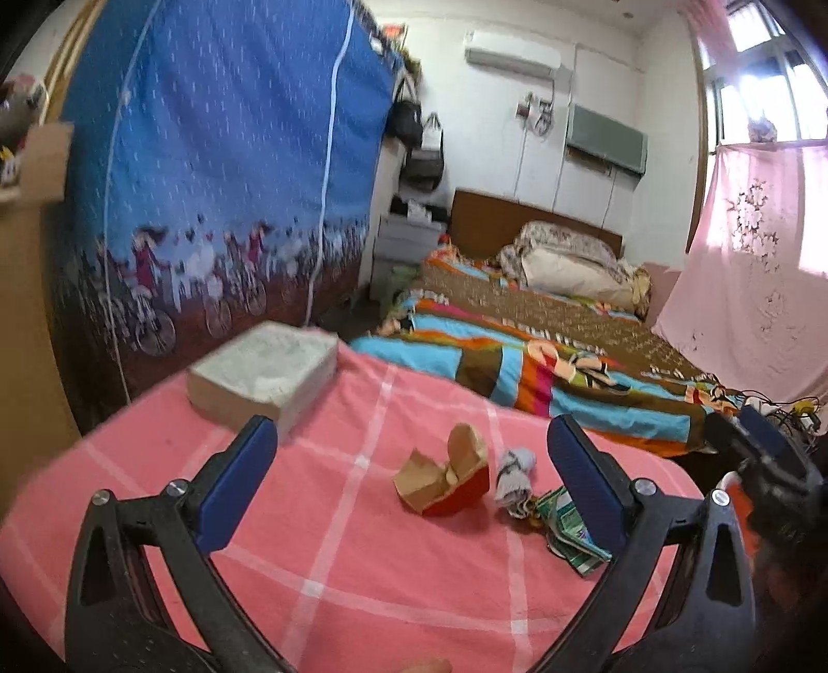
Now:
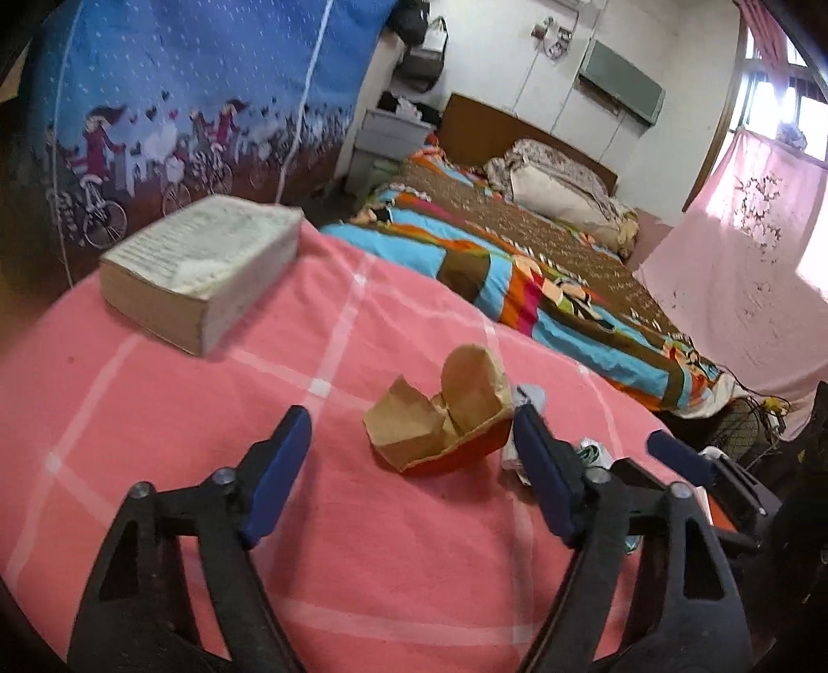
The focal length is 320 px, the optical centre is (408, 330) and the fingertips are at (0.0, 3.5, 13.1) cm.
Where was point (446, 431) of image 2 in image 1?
[450, 482]
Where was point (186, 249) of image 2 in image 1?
[255, 368]
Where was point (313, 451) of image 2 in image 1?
[357, 502]
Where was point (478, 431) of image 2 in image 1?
[466, 477]
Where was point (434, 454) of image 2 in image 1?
[440, 497]
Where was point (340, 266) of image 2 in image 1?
[370, 378]
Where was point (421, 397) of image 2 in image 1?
[429, 461]
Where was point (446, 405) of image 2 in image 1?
[448, 464]
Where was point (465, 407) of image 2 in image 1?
[464, 466]
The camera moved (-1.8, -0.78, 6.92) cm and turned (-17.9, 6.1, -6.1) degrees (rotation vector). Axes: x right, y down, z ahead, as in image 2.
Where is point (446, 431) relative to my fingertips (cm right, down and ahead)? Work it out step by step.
Match in image 1: (450, 482)
Lens distortion: too large to triangulate
Depth ≈ 11.9 cm
Right of the camera ≈ 1.5 cm
Down from the camera ≈ 3.9 cm
Offset = (right, down, depth) − fingertips = (1.5, 3.9, 11.9) − (0.0, 3.5, 13.1) = (1.5, 0.4, -1.2) cm
Is that point where the fingertips would close? yes
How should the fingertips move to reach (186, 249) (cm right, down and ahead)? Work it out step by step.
Match in image 1: (255, 368)
Lens distortion: too large to triangulate
Depth ≈ 14.3 cm
Right of the camera ≈ -12.5 cm
Down from the camera ≈ -4.5 cm
Offset = (right, down, depth) − fingertips = (-12.5, -4.5, 14.3) − (0.0, 3.5, 13.1) = (-12.5, -8.0, 1.2) cm
Is that point where the fingertips would close? no
